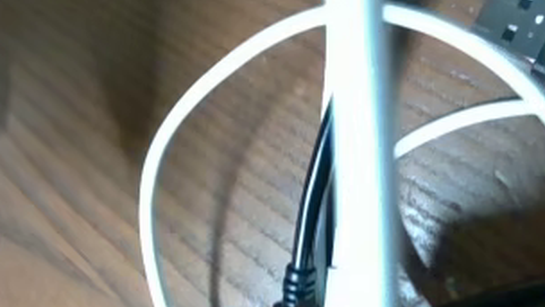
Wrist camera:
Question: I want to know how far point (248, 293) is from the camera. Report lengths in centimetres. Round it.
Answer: 14

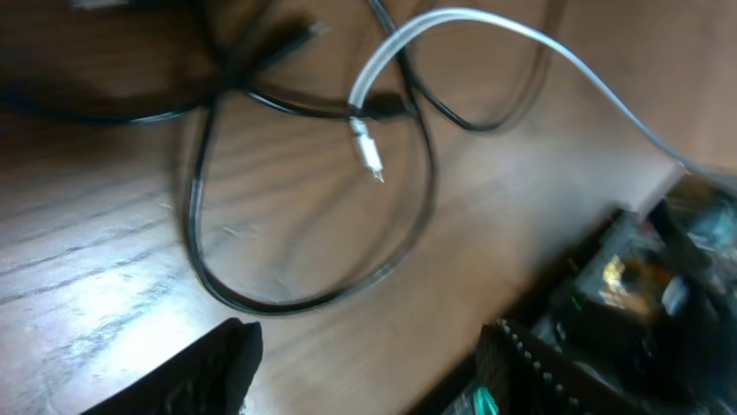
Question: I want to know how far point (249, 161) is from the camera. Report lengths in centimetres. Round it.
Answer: 16

